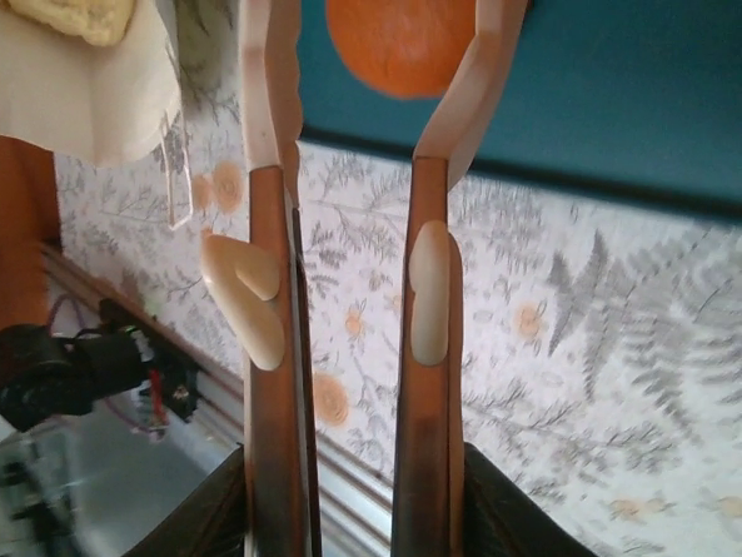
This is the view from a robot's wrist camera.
**Question:** Would tapping the teal tray at (621, 107) from the right move it closer to the middle of the image? Answer in JSON.
**Answer:** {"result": "yes"}

**Question:** Does the part of the paper bag at (20, 80) lie within pixel columns 0 to width / 2? Answer in JSON.
**Answer:** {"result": "yes"}

